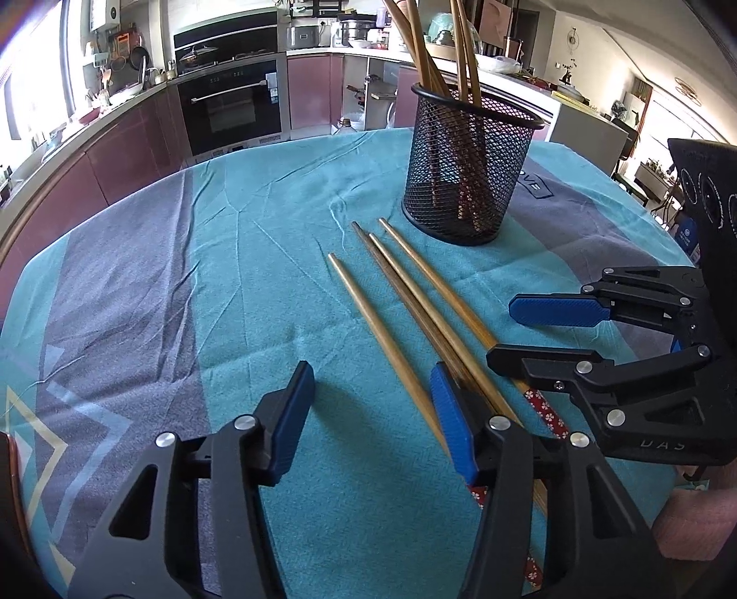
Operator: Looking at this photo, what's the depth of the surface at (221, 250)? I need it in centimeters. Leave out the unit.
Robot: 17.0
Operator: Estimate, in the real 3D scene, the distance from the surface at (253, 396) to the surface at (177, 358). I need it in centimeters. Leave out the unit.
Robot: 5.0
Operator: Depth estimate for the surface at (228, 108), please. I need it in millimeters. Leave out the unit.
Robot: 1560
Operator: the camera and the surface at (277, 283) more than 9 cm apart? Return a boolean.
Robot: True
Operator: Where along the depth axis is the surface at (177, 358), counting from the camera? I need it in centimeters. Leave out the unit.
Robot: 12.1
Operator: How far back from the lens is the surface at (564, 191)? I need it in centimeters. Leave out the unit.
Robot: 26.5
